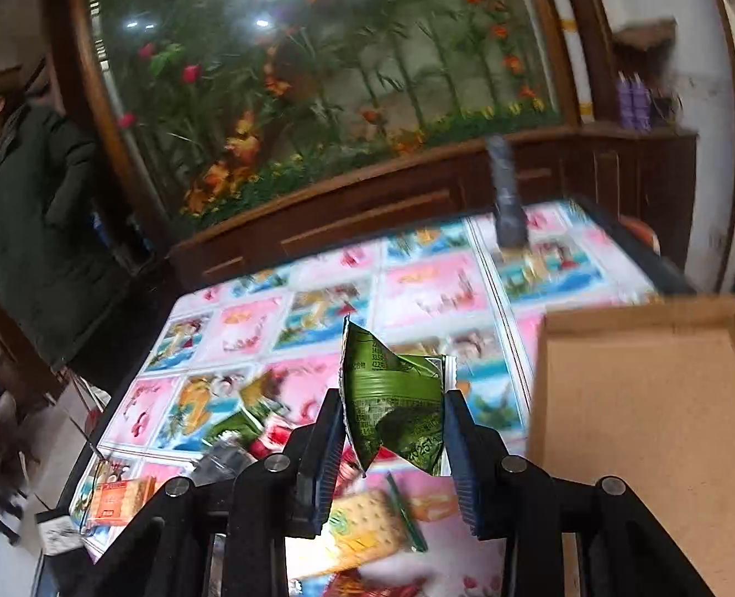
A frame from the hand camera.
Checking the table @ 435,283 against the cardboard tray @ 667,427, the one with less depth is the cardboard tray.
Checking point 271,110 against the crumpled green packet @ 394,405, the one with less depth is the crumpled green packet @ 394,405.
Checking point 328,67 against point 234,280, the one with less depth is point 234,280.
